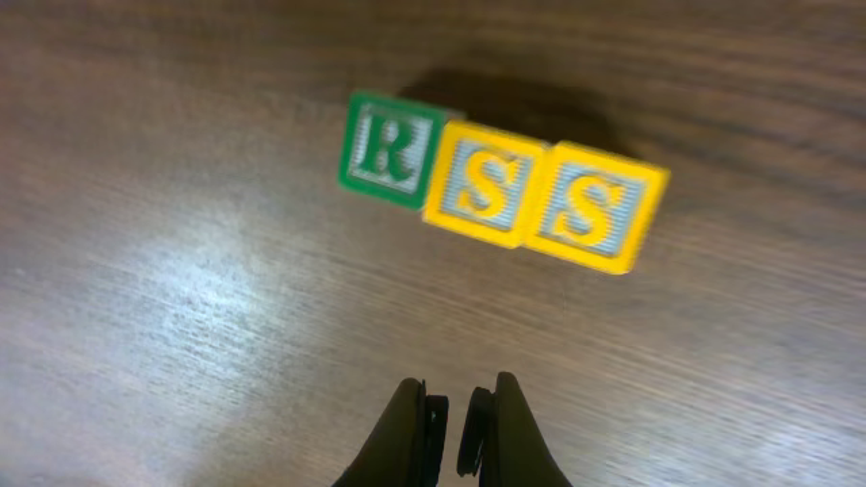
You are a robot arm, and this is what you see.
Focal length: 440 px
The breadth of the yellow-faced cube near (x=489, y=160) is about 3.0cm.
